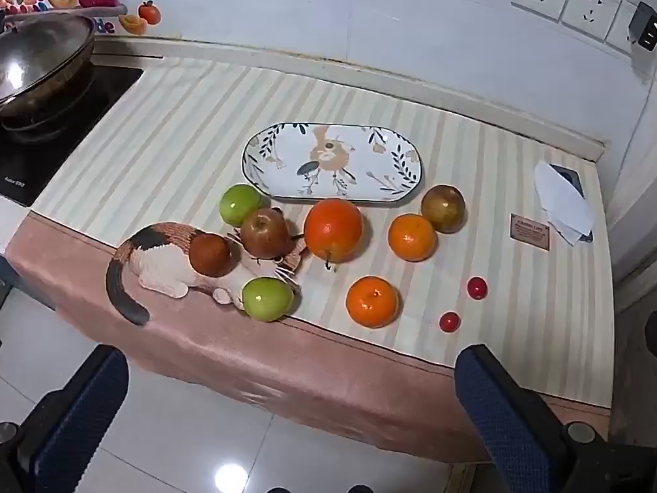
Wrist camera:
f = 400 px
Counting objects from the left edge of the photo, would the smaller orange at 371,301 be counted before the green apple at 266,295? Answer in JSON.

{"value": "no"}

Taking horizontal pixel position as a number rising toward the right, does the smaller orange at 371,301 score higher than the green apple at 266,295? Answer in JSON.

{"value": "yes"}

